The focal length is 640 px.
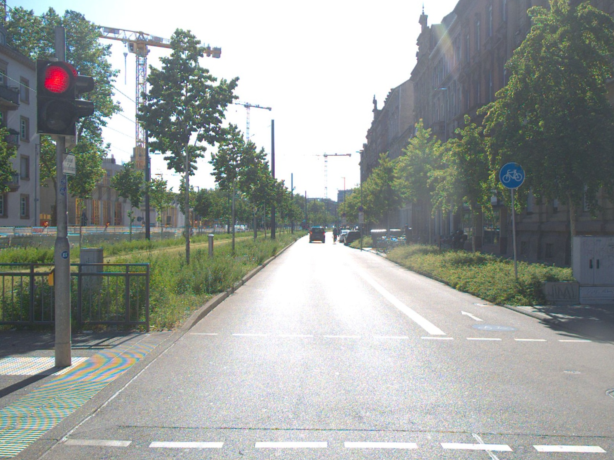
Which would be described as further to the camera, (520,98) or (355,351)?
(520,98)

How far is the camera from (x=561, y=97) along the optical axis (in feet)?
48.8

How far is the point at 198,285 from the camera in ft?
45.8

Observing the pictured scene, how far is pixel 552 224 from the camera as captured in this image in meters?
28.3

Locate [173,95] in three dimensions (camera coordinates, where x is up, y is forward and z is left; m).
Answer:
(3.16, 15.83, 3.27)

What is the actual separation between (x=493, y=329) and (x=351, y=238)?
180 ft

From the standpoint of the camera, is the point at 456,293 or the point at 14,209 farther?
the point at 14,209

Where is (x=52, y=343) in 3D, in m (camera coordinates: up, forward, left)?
(-1.43, 8.55, 3.37)

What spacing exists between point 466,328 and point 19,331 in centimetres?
694

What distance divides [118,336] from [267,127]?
4332 centimetres

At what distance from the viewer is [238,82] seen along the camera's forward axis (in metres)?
16.9

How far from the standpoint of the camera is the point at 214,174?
1041 inches

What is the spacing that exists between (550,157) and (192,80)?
8.82 m

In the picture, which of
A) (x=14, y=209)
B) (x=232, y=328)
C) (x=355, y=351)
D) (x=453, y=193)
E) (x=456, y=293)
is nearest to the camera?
(x=355, y=351)

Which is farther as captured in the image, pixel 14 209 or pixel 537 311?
pixel 14 209

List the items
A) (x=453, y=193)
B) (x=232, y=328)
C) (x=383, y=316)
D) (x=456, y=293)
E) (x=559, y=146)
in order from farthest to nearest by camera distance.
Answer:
(x=453, y=193) > (x=456, y=293) > (x=559, y=146) > (x=383, y=316) > (x=232, y=328)

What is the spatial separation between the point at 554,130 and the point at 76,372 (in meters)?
11.6

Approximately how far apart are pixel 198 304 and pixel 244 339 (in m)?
3.43

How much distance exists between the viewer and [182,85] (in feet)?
53.7

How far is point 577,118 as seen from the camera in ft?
48.2

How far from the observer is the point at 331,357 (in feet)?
25.6

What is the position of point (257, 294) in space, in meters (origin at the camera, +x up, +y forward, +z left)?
(-1.47, 15.36, 1.18)

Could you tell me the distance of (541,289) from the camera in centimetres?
1438
